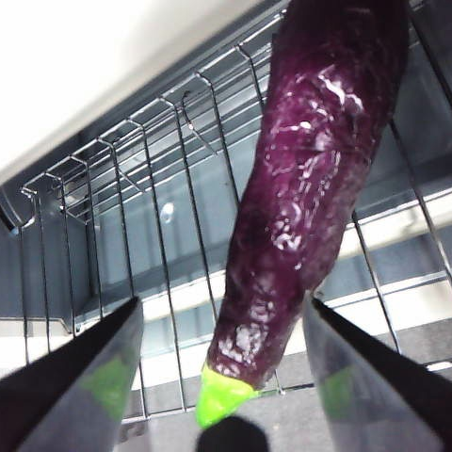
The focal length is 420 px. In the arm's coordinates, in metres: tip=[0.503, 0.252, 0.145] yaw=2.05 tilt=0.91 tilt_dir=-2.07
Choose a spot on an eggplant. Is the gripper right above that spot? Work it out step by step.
Eggplant: pixel (339, 51)
Going straight down, the gripper lands at: (240, 309)
Error right in the picture ~ 0.046 m
Error up in the picture ~ 0.067 m
Picture right, in the arm's axes = (cos(yaw), sin(yaw)) = (cos(2.05), sin(2.05)) = (-0.461, 0.887)
Picture up, in the arm's axes = (-sin(yaw), cos(yaw)) = (-0.887, -0.461)
Move = error right * picture right + error up * picture up = 0.046 * (-0.461, 0.887) + 0.067 * (-0.887, -0.461) = (-0.081, 0.010) m
New position = tip + move = (0.503, 0.252) + (-0.081, 0.010) = (0.422, 0.262) m
Distance to move = sqrt((-0.081)**2 + 0.010**2) = 0.082 m
Lined up (within 0.02 m)? 0.082 >= 0.02, so no
